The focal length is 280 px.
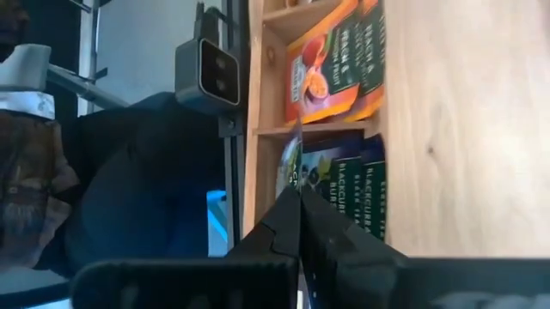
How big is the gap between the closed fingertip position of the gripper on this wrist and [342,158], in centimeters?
5.2

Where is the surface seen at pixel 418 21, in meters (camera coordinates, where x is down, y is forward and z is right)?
(-0.088, 0.183, 0.095)

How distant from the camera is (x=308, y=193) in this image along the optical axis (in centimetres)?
9.5

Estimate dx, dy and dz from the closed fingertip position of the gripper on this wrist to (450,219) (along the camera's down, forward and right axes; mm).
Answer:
(19, 52, 92)

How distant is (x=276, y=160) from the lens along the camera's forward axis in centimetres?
18.3

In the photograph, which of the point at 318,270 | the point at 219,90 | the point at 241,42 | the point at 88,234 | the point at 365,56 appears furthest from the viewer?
the point at 88,234

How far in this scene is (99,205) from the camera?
48.8 cm

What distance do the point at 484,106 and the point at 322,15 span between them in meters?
0.110

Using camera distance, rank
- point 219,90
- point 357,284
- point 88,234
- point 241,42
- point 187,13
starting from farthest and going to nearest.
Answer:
point 187,13, point 88,234, point 241,42, point 219,90, point 357,284

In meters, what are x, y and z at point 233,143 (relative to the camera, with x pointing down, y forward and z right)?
(-0.009, 0.238, -0.035)

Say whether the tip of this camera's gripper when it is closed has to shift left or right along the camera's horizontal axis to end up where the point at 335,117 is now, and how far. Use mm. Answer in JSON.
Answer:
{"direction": "right", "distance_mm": 24}

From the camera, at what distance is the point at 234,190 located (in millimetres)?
234

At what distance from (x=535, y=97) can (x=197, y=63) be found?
204 millimetres

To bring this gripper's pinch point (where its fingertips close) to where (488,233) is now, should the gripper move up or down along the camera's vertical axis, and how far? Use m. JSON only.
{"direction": "down", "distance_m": 0.025}

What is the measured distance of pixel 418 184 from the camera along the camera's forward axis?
17.1 cm

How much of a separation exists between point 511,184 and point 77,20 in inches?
101.51

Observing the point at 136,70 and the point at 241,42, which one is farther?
the point at 136,70

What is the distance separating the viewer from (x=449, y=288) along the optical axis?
0.119 ft

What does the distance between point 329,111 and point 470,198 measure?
0.309 feet

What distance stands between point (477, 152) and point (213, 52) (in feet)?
0.607

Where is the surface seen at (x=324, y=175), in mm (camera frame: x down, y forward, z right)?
(12, 156, 28)

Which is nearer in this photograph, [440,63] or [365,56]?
[365,56]

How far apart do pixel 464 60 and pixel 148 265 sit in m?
0.200

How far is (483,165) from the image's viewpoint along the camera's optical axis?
157 mm

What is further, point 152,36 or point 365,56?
point 152,36

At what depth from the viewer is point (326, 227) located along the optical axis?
71mm

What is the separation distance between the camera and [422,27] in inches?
7.15
